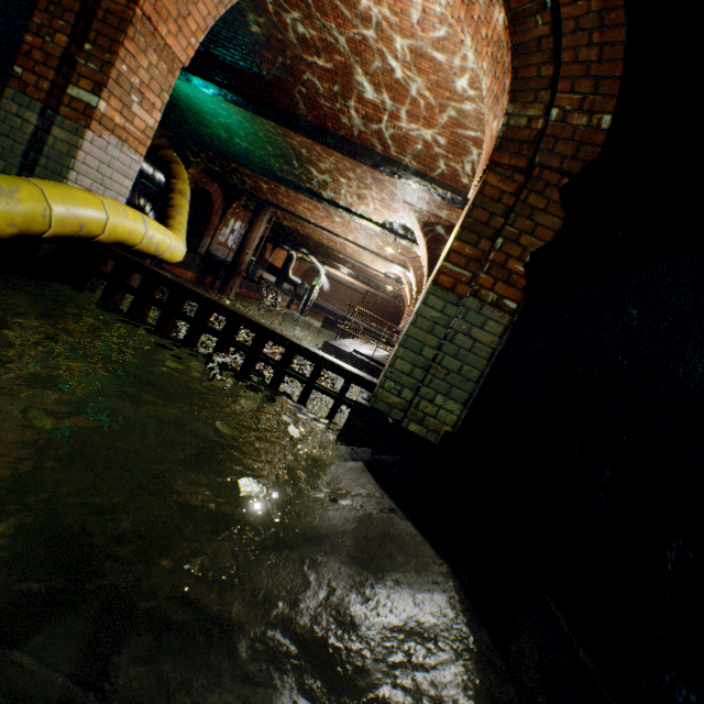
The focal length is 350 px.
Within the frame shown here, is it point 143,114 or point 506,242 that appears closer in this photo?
point 506,242

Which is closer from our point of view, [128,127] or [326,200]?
[128,127]

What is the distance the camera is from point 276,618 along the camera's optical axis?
109cm

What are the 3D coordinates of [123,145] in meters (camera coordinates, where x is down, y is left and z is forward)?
(-1.98, 2.19, 3.38)

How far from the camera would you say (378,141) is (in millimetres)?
7379

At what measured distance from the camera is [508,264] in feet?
8.39

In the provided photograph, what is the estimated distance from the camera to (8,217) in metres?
2.40

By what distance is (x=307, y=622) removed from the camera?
1.08 meters

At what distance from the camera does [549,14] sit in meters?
2.56

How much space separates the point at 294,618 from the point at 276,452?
127 cm

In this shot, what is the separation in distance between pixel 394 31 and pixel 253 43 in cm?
324

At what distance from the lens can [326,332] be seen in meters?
36.0

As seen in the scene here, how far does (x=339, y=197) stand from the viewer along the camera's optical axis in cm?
1234

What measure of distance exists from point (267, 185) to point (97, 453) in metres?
17.1

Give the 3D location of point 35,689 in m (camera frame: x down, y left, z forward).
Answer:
(0.72, 0.68, 0.75)

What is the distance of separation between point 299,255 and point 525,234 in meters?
37.0

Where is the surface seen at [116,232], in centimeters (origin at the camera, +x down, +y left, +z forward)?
(-110, 218, 325)

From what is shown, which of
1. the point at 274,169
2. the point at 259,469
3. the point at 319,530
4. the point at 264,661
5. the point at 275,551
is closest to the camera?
the point at 264,661

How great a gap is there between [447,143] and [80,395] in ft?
22.9

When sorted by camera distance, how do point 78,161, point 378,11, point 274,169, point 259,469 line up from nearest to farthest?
1. point 259,469
2. point 78,161
3. point 378,11
4. point 274,169

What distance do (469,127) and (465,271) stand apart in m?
4.71

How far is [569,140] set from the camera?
8.06 ft

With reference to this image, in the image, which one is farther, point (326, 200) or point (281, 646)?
point (326, 200)
